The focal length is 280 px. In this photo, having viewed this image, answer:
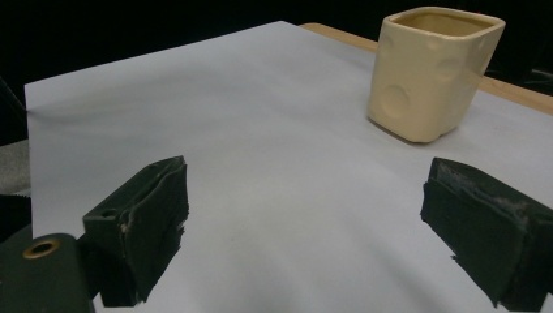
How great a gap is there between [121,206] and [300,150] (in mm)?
236

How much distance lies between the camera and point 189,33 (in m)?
0.785

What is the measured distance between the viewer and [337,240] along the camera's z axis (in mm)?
210

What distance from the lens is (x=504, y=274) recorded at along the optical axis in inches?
2.67

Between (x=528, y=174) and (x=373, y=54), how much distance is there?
0.304 meters

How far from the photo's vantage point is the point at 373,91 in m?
0.297

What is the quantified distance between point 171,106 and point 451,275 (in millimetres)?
348

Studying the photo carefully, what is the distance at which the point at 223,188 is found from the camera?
256 millimetres

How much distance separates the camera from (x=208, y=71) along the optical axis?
0.453 meters

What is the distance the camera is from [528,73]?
1.578m

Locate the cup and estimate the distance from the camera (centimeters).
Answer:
[428,72], 23.8 centimeters

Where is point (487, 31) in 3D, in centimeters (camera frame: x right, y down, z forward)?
(16.9, -10.0, 22.6)

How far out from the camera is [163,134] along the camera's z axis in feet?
1.064

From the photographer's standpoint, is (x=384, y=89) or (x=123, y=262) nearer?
(x=123, y=262)

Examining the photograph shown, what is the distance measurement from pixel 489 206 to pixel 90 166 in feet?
1.068

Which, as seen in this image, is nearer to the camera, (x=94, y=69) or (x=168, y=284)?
(x=168, y=284)

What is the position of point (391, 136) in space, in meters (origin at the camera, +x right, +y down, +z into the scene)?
(0.124, -0.021, 0.304)

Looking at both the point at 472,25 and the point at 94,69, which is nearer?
the point at 472,25
